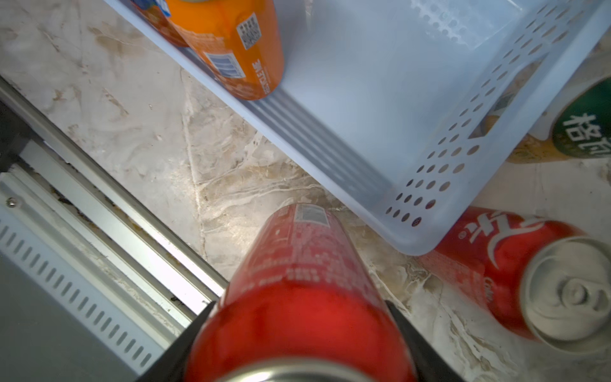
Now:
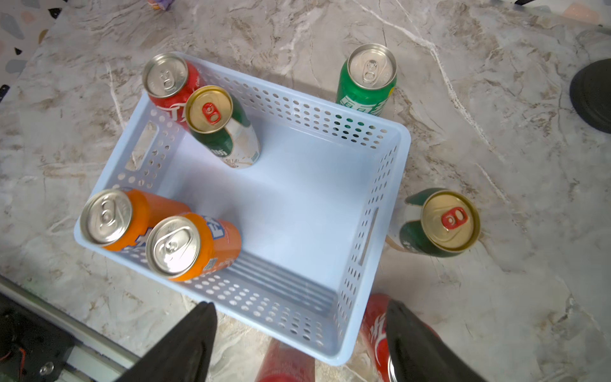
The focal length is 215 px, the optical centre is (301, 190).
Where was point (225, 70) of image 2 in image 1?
out of view
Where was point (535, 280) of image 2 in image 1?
out of view
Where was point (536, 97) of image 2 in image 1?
out of view
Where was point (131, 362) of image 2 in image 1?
[104, 183]
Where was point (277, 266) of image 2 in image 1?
[323, 126]
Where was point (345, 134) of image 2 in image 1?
out of view
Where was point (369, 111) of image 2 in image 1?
out of view
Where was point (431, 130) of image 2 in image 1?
out of view
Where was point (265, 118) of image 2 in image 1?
out of view
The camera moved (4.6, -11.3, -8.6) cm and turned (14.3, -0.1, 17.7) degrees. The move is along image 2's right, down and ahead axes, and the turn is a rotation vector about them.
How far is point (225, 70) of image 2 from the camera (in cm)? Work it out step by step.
Match in image 1: out of view, so can't triangulate
Estimated depth: about 28.3 cm
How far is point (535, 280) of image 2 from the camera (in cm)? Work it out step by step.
Match in image 1: out of view, so can't triangulate
Estimated depth: about 29.0 cm
